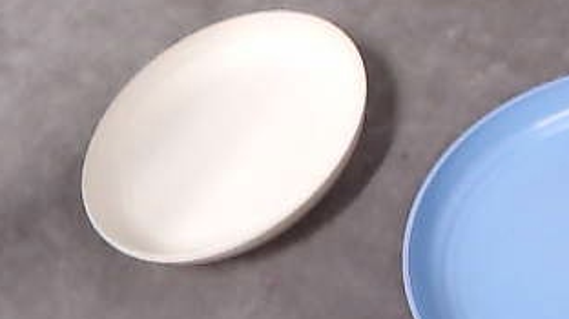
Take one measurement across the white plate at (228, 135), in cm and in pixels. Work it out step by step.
Physical span ~ 19.6 cm
Opposite edges: (103, 237), (351, 39)
Span in the image = sqrt((351 - 103)**2 + (237 - 39)**2) = 317 px
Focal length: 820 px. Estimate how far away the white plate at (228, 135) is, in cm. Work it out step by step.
Distance = focal length * physical span / span in the image = 820 * 19.6 / 317 = 50.7 cm
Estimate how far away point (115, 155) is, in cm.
55.3
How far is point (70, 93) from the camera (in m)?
0.645
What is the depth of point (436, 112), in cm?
48.6
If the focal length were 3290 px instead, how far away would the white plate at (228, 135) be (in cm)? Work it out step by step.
Distance = focal length * physical span / span in the image = 3290 * 19.6 / 317 = 203.4 cm
